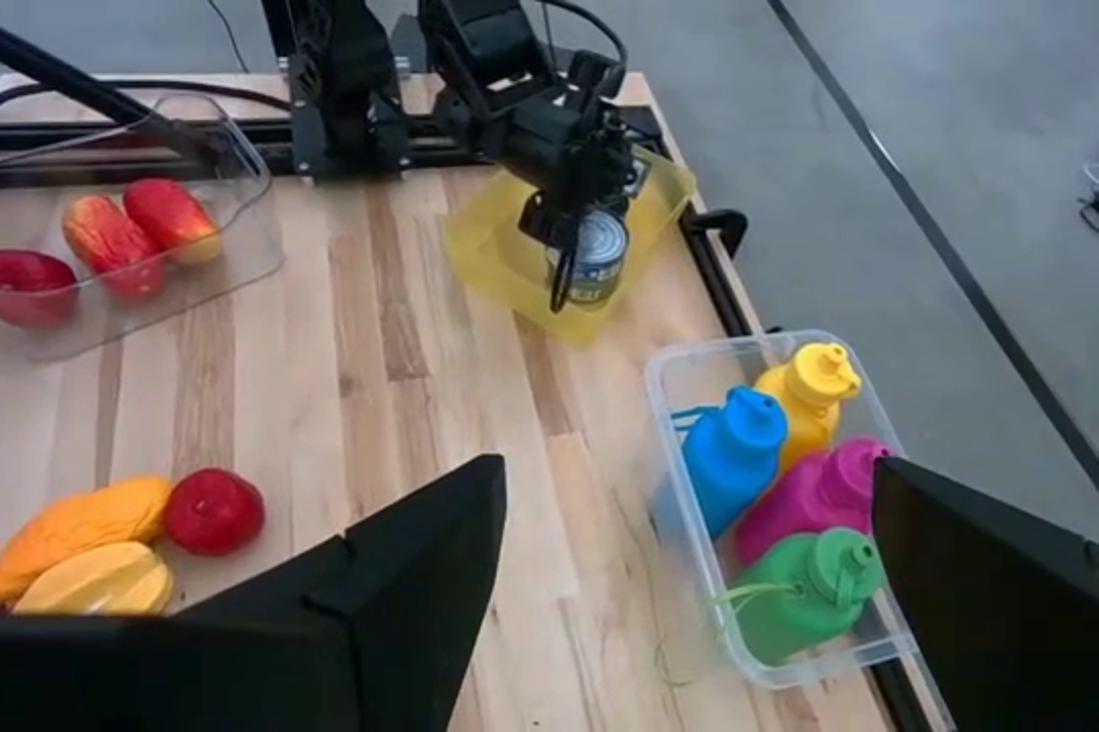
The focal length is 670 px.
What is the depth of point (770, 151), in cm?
237.1
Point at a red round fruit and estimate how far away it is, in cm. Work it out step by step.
Location: (212, 519)
Opposite edges: (171, 493), (255, 534)
Span in pixels = √((255 − 171)² + (534 − 493)²) = 93 px
Actual span ≈ 6.6 cm
Depth = focal length × actual span ÷ span in pixels = 670 × 6.6 ÷ 93 = 47.5 cm
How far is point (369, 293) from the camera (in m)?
0.678
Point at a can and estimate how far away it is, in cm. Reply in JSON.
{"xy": [601, 232], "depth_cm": 70.1}
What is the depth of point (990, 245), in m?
2.343
